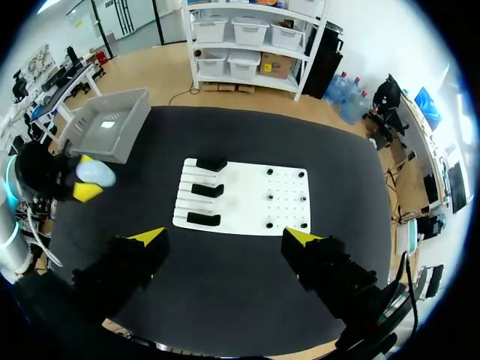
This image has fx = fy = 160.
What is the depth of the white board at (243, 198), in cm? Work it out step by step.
Physical size ≈ 15.6 cm
Opposite edges: (240, 234), (247, 163)
Size in pixels = √((247 - 240)² + (234 - 163)²) = 71 px
Depth = focal length · physical size / size in pixels = 160 · 15.6 / 71 = 35.2 cm
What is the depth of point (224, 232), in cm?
30.3
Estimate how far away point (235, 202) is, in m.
0.327
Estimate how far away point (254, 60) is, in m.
1.242
